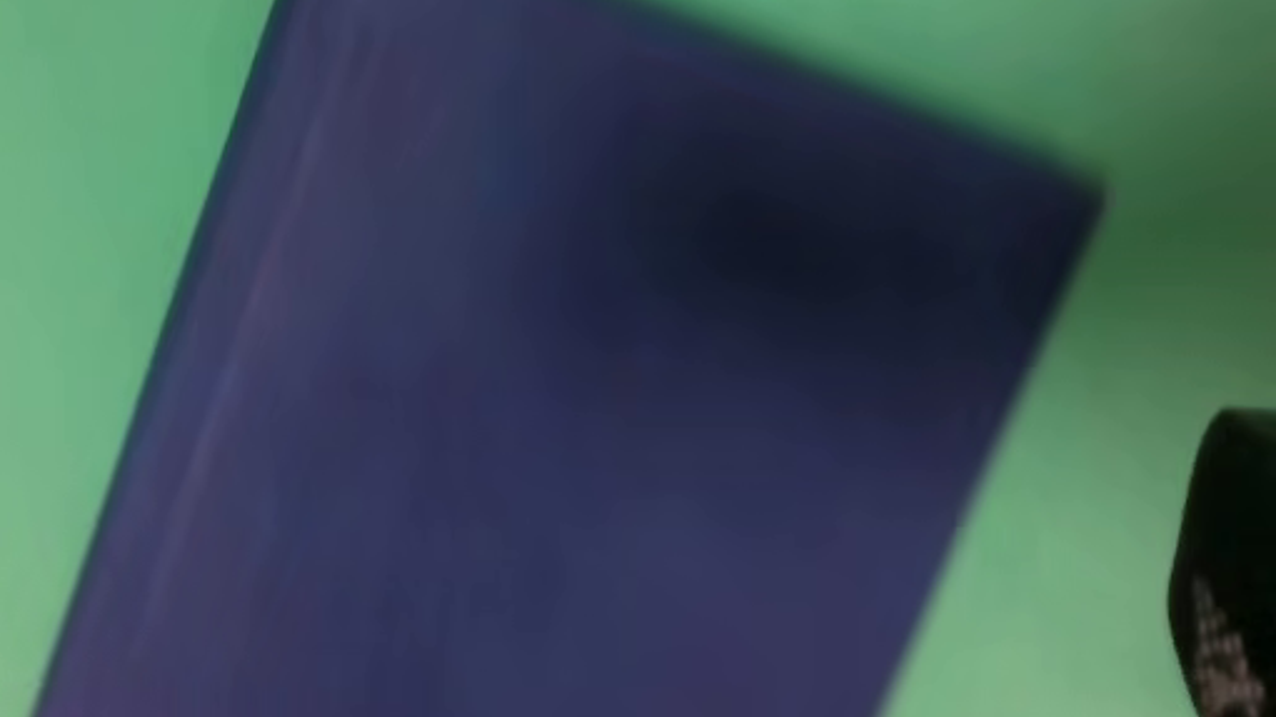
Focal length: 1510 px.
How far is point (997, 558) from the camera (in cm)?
31.4
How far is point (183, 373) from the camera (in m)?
0.297
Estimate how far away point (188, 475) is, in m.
0.300
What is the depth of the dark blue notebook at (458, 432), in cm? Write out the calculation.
Real size ≈ 16.0 cm
Edges: (167, 315), (918, 617)
Size in pixels = √((918 - 167)² + (617 - 315)²) = 809 px
Distance = focal length · real size / size in pixels = 1510 · 16.0 / 809 = 29.9 cm
